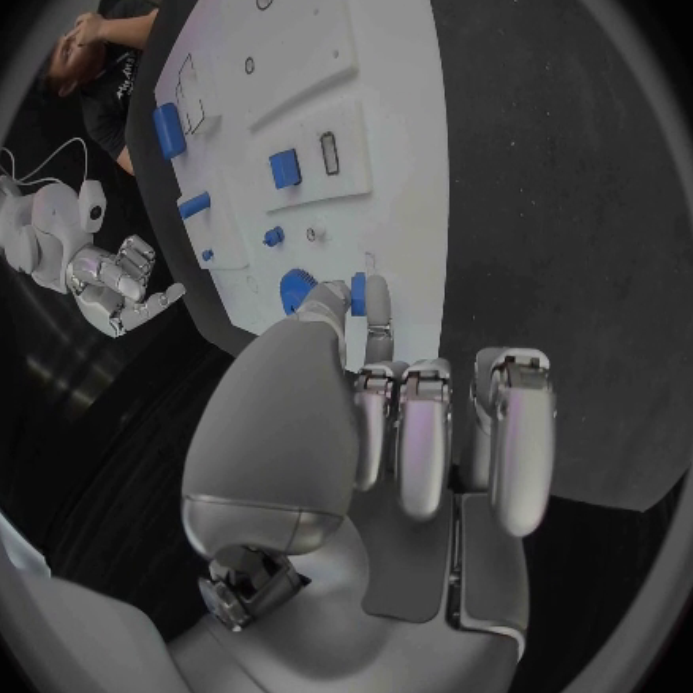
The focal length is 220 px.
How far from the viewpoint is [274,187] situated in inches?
6.35

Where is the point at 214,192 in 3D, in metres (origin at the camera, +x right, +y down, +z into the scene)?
(-0.153, -0.143, 0.194)

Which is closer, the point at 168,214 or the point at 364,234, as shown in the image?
the point at 364,234

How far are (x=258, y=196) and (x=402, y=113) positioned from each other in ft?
0.47

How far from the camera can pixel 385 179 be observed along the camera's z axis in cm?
12.5

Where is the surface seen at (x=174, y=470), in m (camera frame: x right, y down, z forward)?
(-0.638, 0.379, 0.590)

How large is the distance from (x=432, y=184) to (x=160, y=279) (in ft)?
3.95

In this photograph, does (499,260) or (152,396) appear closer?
(499,260)

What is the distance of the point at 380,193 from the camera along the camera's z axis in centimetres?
13.2

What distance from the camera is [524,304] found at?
121 mm

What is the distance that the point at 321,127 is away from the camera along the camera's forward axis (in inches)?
4.54

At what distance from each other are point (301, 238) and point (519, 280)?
184 millimetres

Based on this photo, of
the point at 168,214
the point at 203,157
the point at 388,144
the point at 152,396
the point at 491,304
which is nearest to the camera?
the point at 388,144

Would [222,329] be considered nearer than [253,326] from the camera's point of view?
No

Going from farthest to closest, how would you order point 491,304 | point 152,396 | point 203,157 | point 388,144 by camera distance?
point 152,396 > point 203,157 > point 491,304 > point 388,144

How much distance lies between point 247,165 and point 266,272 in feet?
0.34

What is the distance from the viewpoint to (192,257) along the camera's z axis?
0.35m

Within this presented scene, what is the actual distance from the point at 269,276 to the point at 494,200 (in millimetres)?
235

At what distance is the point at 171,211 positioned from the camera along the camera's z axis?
31.0 cm

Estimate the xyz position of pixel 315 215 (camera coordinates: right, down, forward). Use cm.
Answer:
(-2.6, -8.9, 16.8)

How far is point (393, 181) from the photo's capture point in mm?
123

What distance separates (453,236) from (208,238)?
301 mm

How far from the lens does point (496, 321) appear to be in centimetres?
14.1
